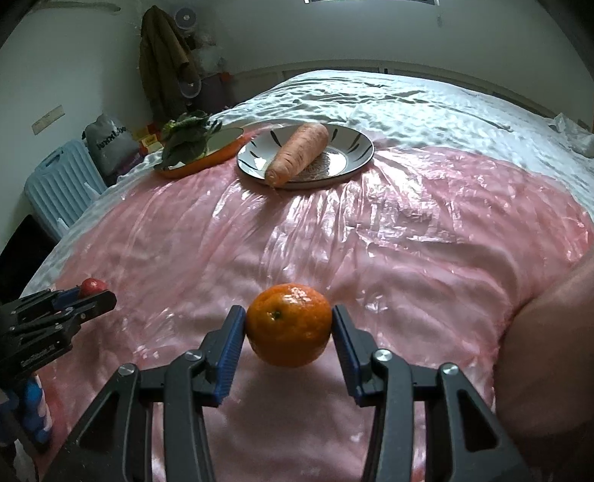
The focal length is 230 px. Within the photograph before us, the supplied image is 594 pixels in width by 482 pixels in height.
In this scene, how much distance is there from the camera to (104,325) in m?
0.16

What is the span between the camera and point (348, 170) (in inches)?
10.39

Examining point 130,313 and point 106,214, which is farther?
point 106,214

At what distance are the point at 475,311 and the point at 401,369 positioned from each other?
0.11m

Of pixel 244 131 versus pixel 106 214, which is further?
pixel 244 131

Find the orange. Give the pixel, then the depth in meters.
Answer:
(289,324), 0.097 meters

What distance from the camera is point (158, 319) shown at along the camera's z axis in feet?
0.52

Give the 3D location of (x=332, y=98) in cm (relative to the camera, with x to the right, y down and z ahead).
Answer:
(9.5, -37.4, 52.8)

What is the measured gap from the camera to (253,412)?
0.11 metres

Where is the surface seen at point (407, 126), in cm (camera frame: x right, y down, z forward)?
(19.7, -20.5, 34.9)

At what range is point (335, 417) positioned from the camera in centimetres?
9.9

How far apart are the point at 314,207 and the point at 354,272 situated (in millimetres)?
86

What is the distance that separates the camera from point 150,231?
0.754 feet

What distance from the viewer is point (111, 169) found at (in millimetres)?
1032

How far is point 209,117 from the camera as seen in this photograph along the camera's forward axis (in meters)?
0.36

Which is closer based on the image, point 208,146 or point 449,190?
point 449,190

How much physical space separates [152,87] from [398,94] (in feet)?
5.03

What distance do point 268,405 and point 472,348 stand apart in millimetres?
136

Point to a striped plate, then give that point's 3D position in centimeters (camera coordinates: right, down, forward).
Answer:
(351, 147), at (8.3, -14.1, 32.7)

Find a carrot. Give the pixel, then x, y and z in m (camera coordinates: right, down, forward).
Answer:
[298, 153], at (0.003, -0.103, 0.261)
